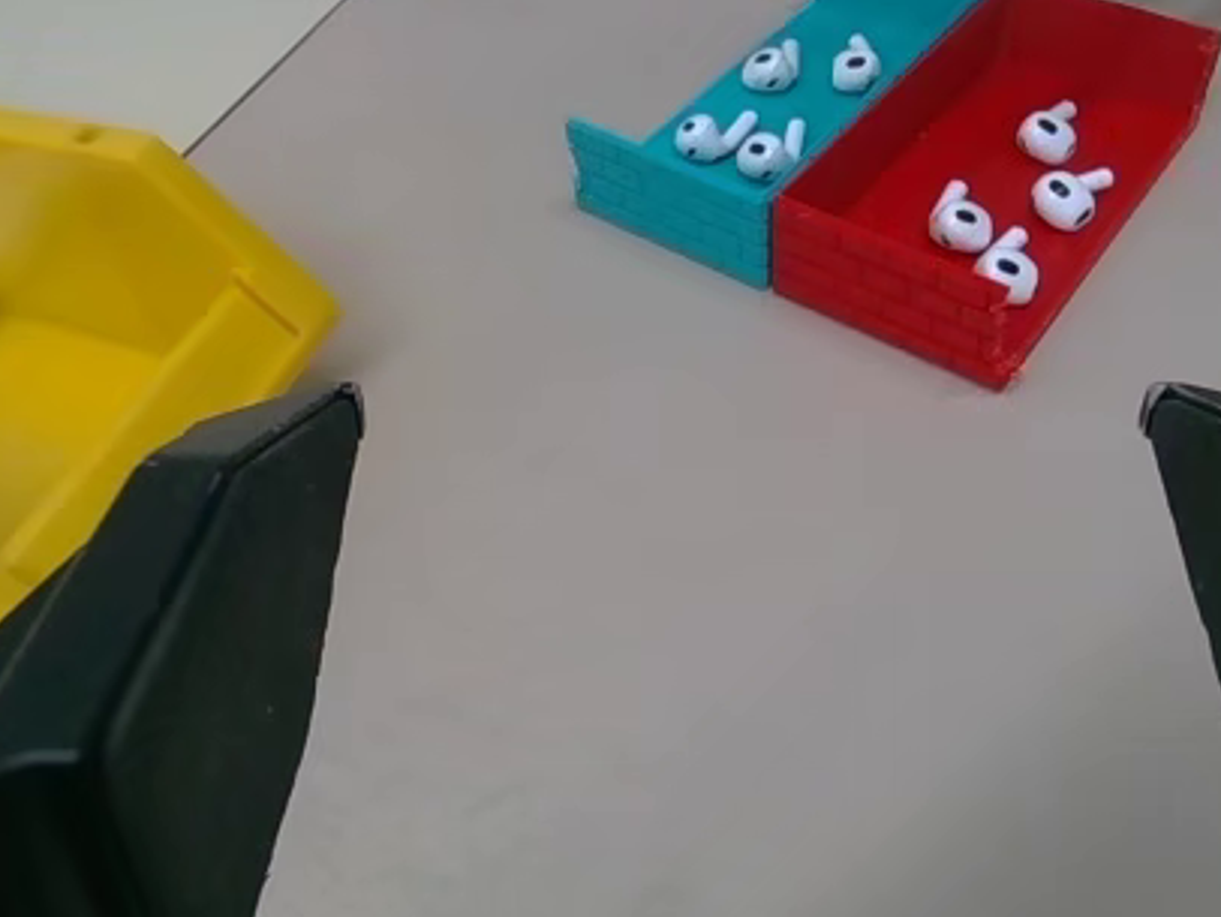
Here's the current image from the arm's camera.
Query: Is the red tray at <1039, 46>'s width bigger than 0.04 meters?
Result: yes
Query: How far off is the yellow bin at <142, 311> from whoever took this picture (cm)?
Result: 30.1 centimeters
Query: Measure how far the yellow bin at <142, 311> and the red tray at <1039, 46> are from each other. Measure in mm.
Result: 275 millimeters
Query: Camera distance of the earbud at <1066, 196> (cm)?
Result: 31.7 centimeters
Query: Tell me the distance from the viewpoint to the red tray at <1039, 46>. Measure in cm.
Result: 37.1 centimeters
